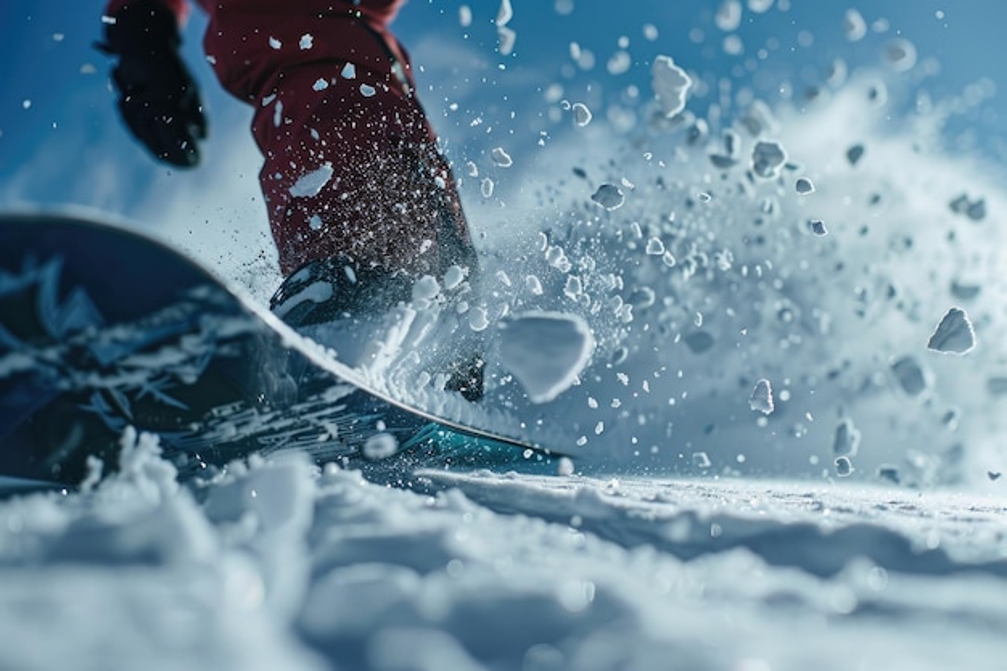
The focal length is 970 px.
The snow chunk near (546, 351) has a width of 85 mm.
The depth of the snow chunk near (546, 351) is 881 mm.
